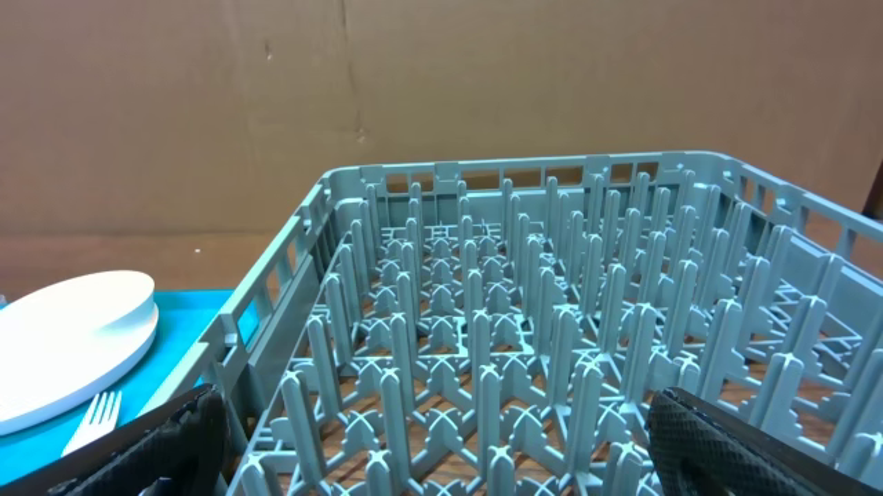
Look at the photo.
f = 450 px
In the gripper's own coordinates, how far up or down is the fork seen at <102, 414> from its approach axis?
It's 17.9 cm down.
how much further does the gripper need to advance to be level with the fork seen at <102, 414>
Around 17.3 cm forward.
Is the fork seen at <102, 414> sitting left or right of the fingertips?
It's left for the fork seen at <102, 414>.
